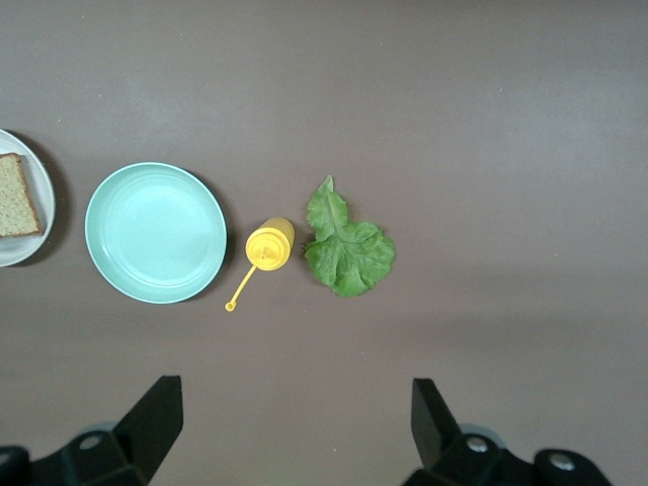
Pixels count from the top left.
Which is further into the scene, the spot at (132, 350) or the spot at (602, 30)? the spot at (132, 350)
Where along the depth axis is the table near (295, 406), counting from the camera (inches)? 24.0 inches
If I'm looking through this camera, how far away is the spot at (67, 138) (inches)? 21.5 inches
